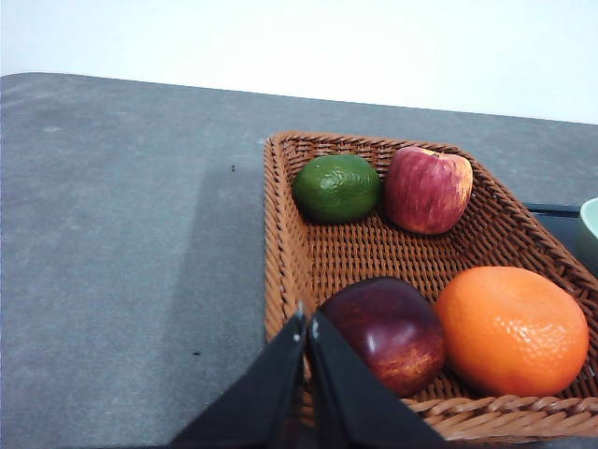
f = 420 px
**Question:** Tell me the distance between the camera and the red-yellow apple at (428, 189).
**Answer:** about 33.4cm

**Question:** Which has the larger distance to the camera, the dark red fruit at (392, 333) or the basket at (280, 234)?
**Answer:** the basket

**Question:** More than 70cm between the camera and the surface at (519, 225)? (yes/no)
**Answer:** no

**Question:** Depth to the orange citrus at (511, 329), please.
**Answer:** about 20.9cm

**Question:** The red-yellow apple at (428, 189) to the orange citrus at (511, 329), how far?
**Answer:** about 14.8cm

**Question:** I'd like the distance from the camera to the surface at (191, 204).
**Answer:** about 39.4cm

